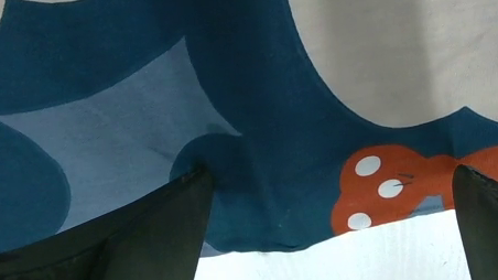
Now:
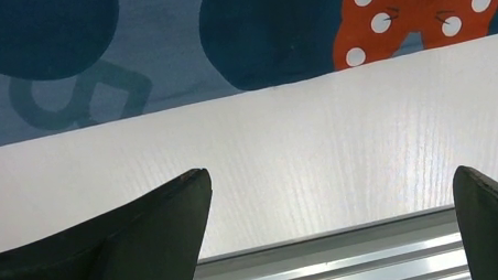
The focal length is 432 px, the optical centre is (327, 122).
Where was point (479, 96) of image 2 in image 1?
out of view
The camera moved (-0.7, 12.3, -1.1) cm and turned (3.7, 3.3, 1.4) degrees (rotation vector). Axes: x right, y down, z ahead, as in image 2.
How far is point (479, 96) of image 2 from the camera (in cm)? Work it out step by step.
Match in image 1: out of view, so can't triangulate
Depth ~ 23.4 cm
